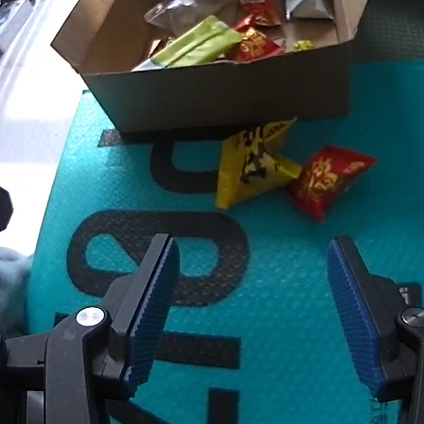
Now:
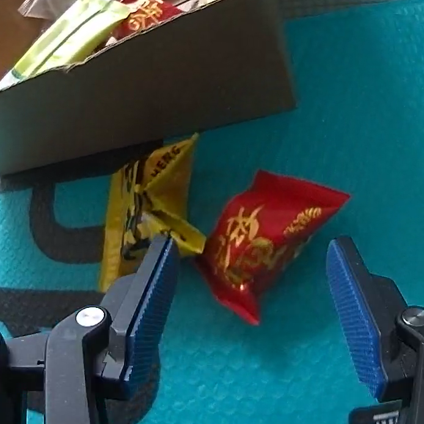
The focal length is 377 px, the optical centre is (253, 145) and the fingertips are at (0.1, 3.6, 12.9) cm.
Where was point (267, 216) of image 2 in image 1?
[334, 162]
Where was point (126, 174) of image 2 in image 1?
[244, 136]
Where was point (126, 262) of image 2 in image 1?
[244, 186]
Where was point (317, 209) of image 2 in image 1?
[361, 163]
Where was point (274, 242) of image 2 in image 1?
[338, 176]
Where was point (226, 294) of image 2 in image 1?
[305, 206]
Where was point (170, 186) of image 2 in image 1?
[275, 144]
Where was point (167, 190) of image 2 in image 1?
[272, 146]
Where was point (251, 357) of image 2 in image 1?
[313, 248]
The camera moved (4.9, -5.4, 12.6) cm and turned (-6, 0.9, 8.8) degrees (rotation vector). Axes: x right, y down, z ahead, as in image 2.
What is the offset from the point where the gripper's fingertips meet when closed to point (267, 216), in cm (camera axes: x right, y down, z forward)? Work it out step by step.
Match in image 1: (334, 162)
Lens distortion: small
With the camera's turn undone = (334, 162) rotated by (6, -0.9, -8.8) degrees = (327, 111)
Disparity in y = 111 - 216 = -105 px
Pixels from centre = 111 - 145 = -34 px
Depth = (focal length · move down - pixels from centre · move ahead) / disparity = (377 · (-5.4) - (-34) · 12.6) / (-105) = (-2035.8 - (-428.4)) / (-105) = -1607.4 / (-105) = 15.3 cm
Right of the camera = (x - centre x) · depth / focal length = (267 - 253) · 15.3 / 377 = 0.6 cm
Down from the camera = (y - centre y) · depth / focal length = (216 - 145) · 15.3 / 377 = 2.9 cm
From the fingertips = (right, down, depth) - fingertips = (0.6, 2.9, 15.3) - (0.1, 3.6, 12.9) = (0.5, -0.7, 2.4) cm
If I closed now, would that point be between the fingertips? no
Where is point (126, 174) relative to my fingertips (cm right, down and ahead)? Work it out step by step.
Match in image 1: (244, 136)
Lens distortion: small
With the camera's turn undone = (244, 136) rotated by (6, -0.9, -8.8) degrees = (234, 98)
Disparity in x = 234 - 126 = 108 px
Pixels from centre = 234 - 253 = -19 px
Depth = (focal length · move right - pixels from centre · move ahead) / disparity = (377 · 4.9 - (-19) · 12.6) / 108 = (1847.3 - (-239.4)) / 108 = 2086.7 / 108 = 19.3 cm
Right of the camera ≈ -6.9 cm
Down from the camera ≈ 1.6 cm
From the fingertips = (right, down, depth) - fingertips = (-6.9, 1.6, 19.3) - (0.1, 3.6, 12.9) = (-7.0, -2.0, 6.4) cm
If I closed now, would that point be between the fingertips? no
